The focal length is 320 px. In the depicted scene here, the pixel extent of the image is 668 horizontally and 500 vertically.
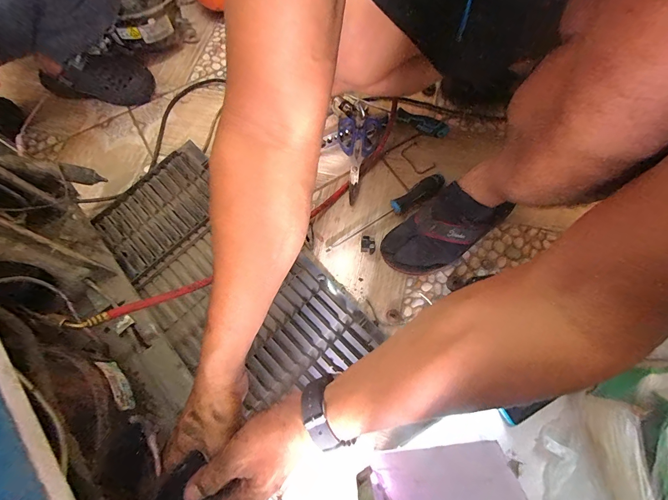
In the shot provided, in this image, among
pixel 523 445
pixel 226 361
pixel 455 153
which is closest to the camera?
pixel 226 361

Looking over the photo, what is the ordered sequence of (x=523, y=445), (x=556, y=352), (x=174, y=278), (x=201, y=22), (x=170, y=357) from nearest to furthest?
(x=556, y=352), (x=523, y=445), (x=170, y=357), (x=174, y=278), (x=201, y=22)

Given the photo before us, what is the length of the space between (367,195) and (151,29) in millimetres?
593

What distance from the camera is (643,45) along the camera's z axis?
14.7cm

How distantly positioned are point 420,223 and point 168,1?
0.709 meters

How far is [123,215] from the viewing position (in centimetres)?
59.3

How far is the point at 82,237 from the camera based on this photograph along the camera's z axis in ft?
1.612

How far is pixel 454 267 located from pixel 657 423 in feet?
1.066

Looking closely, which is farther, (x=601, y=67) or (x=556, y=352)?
(x=556, y=352)

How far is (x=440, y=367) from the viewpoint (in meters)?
0.241

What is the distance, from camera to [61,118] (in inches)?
28.00

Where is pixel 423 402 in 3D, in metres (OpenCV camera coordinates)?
(0.069, 0.118, 0.250)

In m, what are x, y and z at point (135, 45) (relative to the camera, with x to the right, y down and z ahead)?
(-0.441, -0.454, 0.715)

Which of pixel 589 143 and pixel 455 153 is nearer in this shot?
pixel 589 143

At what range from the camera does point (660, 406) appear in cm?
27.0

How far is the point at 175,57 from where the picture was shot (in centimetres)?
76.3

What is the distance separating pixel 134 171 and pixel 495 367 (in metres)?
0.722

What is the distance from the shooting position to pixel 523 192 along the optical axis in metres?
0.299

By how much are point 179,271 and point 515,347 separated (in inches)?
20.65

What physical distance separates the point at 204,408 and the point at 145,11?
783mm

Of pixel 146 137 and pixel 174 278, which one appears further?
pixel 146 137

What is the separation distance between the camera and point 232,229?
300 mm

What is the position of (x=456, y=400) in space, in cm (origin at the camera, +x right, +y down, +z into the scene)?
(9.2, 11.2, 24.0)
